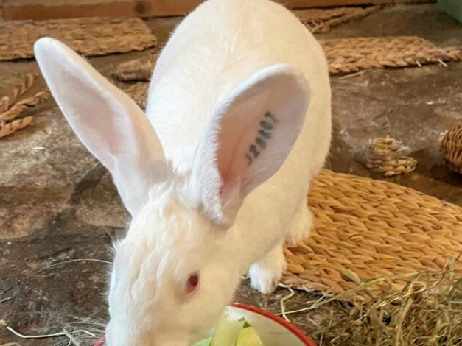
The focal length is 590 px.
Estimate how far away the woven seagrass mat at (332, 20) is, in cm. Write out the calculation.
Edge pixels: (294, 13), (379, 8)
True size ≈ 19.2 cm
Size in pixels = √((379 - 294)² + (13 - 8)²) = 85 px
Distance = focal length · true size / size in pixels = 590 · 19.2 / 85 = 133.3 cm
